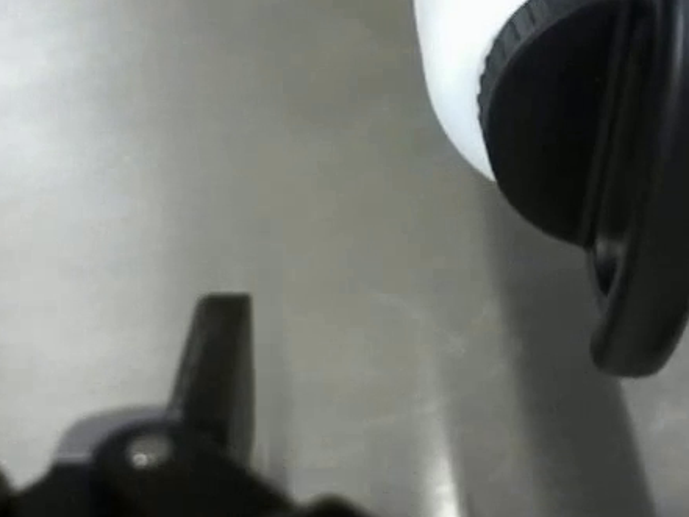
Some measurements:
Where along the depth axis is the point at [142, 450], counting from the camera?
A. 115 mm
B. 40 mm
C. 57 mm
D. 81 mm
A

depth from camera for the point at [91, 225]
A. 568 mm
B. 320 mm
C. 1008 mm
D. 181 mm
A

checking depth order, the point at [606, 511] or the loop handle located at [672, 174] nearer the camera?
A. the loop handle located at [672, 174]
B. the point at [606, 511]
A

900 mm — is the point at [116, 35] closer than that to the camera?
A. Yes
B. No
A

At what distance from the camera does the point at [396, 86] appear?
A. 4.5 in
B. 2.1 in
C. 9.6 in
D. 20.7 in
D

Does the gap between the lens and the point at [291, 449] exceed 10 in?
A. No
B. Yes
B

